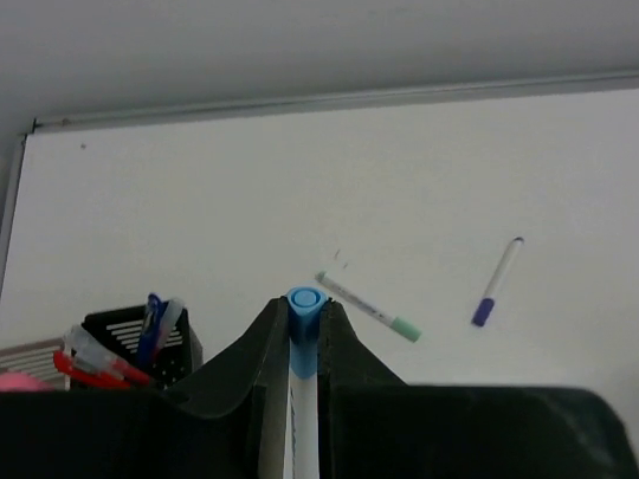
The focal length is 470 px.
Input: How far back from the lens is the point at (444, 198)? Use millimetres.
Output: 562
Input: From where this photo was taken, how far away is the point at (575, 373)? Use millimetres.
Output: 460
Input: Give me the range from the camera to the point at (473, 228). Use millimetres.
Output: 541
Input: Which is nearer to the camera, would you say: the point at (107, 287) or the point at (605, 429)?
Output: point at (605, 429)
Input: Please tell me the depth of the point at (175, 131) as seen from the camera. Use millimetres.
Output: 590
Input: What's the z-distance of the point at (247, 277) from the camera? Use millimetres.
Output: 494
